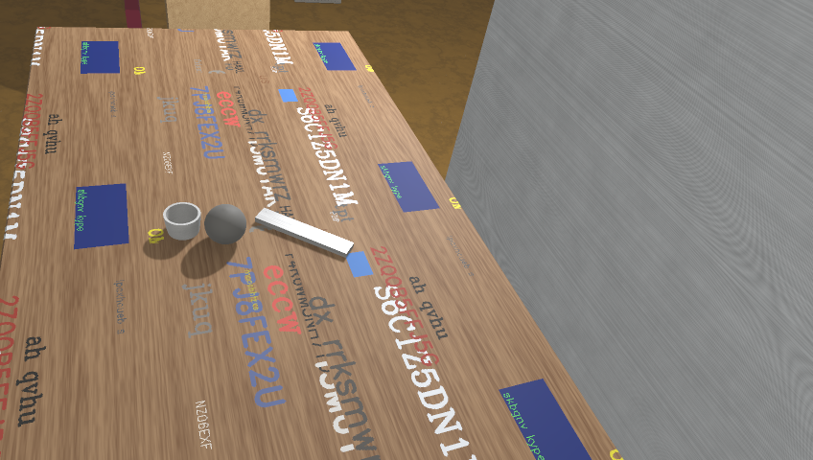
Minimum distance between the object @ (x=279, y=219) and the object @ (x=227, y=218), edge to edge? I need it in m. about 0.022 meters
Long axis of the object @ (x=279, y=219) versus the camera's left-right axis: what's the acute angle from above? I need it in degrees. about 20°
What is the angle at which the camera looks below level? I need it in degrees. about 41°
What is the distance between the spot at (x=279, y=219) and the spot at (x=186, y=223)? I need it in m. about 0.101 meters
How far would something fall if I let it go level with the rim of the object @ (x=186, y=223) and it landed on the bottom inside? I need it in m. about 0.018 meters
